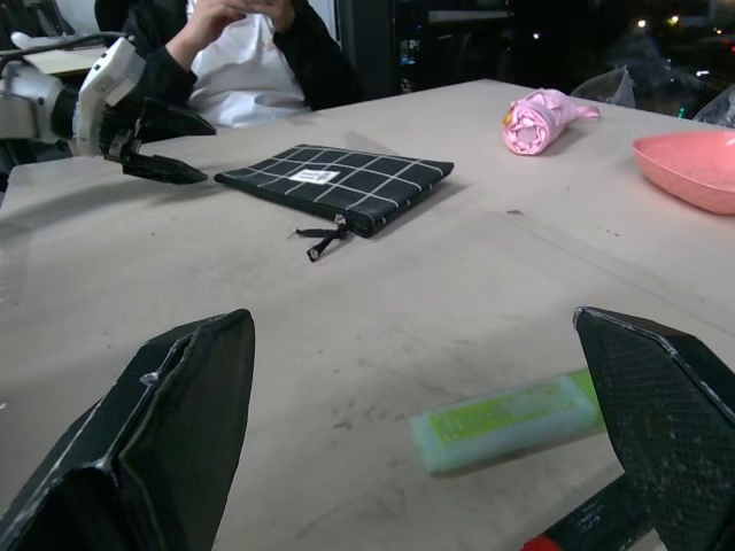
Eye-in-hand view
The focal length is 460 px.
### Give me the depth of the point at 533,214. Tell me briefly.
About 37.7 cm from the camera.

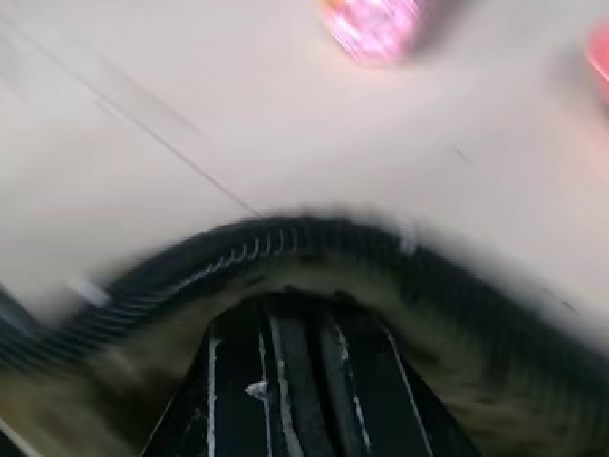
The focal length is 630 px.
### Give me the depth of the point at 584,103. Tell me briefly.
About 31.8 cm from the camera.

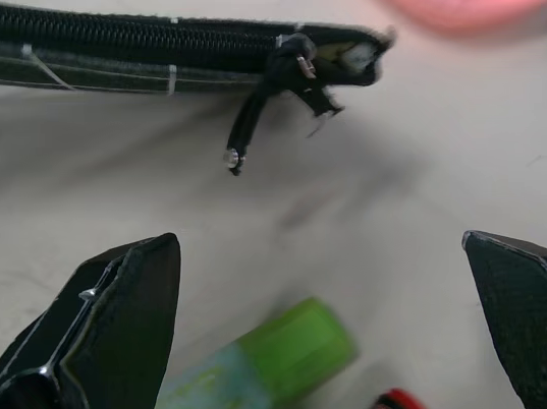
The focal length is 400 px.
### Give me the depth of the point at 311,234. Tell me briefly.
About 17.4 cm from the camera.

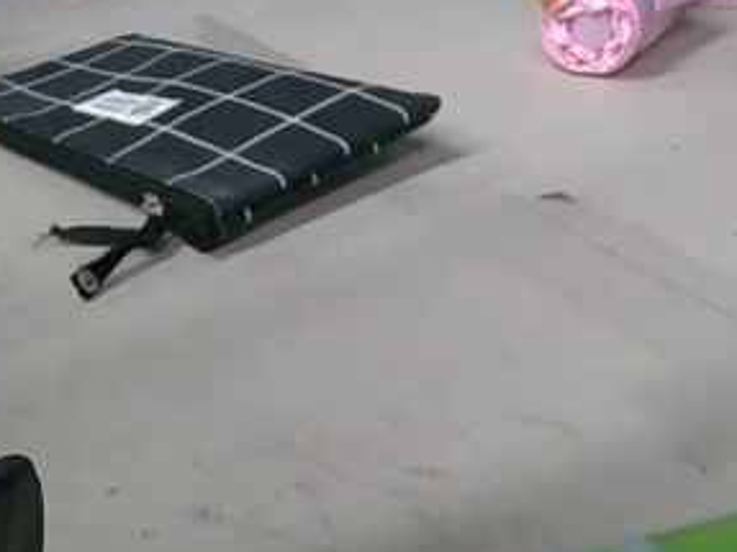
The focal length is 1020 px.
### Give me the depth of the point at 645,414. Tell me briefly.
About 27.9 cm from the camera.

